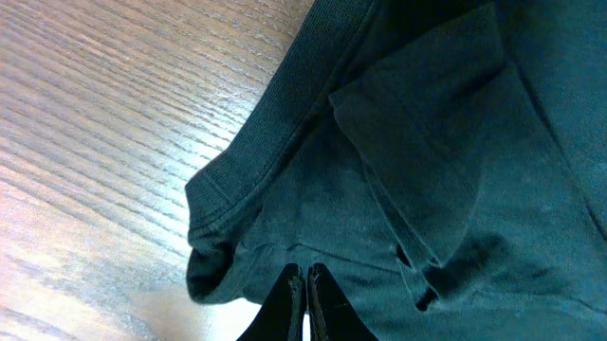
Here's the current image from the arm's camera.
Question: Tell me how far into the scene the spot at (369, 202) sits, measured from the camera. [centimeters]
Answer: approximately 12.9 centimeters

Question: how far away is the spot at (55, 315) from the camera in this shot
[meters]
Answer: approximately 0.161 meters

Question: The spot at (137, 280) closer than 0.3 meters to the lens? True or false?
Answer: true

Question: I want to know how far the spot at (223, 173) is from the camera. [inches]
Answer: approximately 5.0 inches

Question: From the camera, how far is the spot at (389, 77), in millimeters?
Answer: approximately 114 millimeters

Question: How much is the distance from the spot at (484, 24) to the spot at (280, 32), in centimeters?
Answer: approximately 7.4 centimeters

